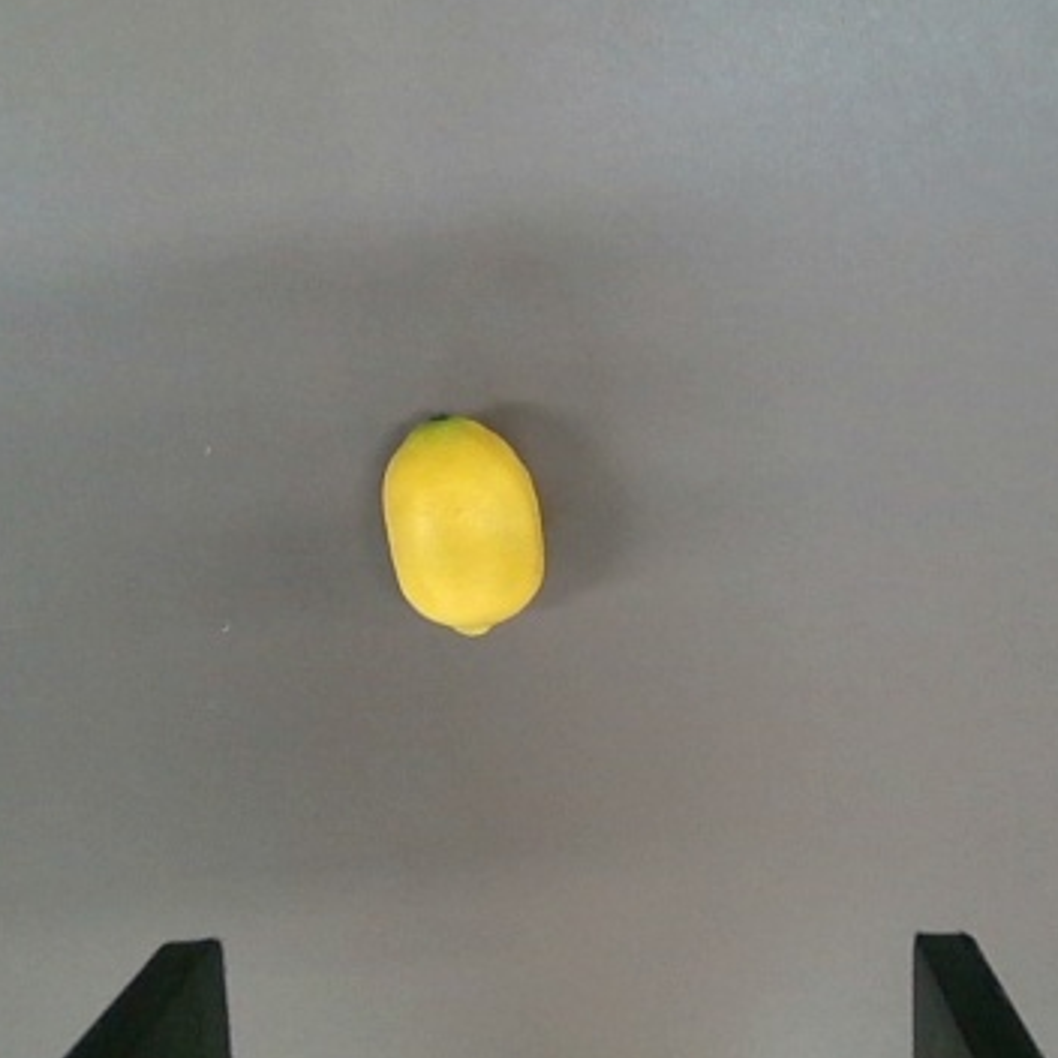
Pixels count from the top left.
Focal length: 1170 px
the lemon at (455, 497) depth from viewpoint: 44.4 cm.
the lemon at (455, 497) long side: 8.6 cm.
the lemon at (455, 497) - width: 5.8 cm.
